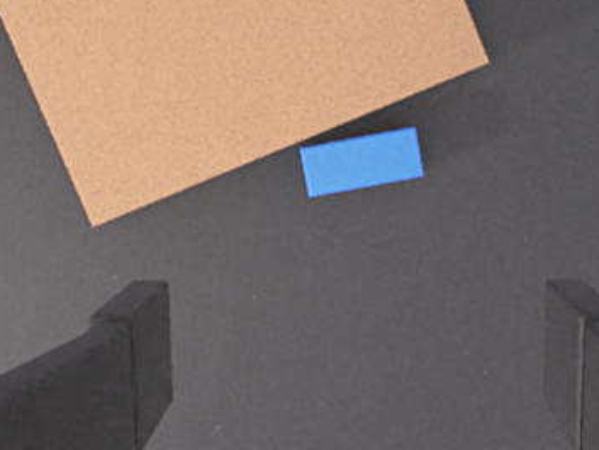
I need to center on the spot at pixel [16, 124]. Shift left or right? left
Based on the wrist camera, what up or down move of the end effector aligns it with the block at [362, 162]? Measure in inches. up: 0.3 inches
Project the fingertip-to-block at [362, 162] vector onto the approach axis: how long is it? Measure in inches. 9.2 inches
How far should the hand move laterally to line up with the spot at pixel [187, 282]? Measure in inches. left: 4.1 inches
